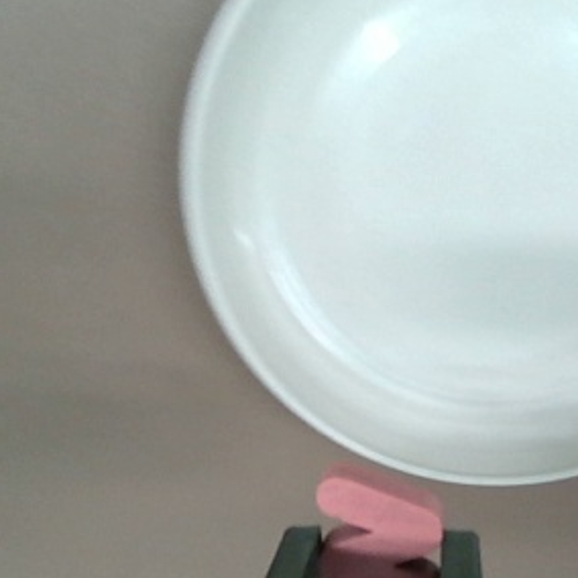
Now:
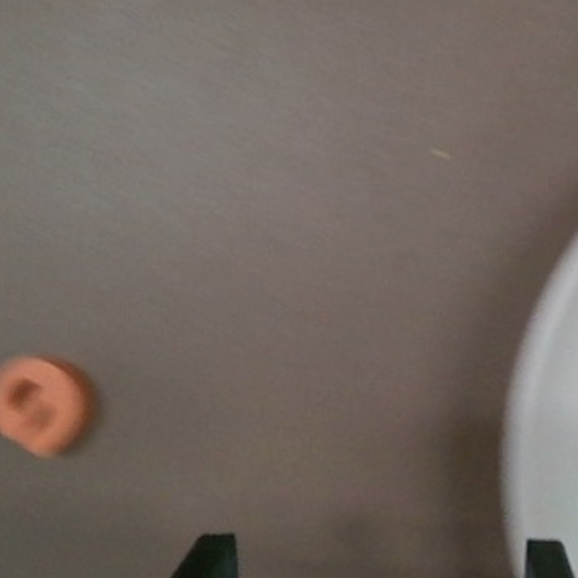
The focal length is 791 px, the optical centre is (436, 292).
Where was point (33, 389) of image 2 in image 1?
out of view
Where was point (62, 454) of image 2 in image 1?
out of view
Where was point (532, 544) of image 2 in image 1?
on the gripper
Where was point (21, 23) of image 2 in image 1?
out of view
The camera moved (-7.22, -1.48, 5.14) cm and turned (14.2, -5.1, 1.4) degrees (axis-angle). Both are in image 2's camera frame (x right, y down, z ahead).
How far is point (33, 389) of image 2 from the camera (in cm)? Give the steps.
In image 1: out of view, so can't triangulate
Depth ≈ 22.5 cm
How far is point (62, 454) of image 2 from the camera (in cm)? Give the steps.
In image 1: out of view, so can't triangulate
Depth ≈ 22.7 cm
